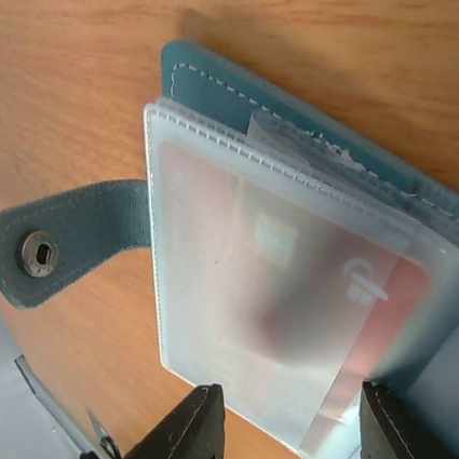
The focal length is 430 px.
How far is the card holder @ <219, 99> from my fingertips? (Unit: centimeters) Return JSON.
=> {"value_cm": 6.7}
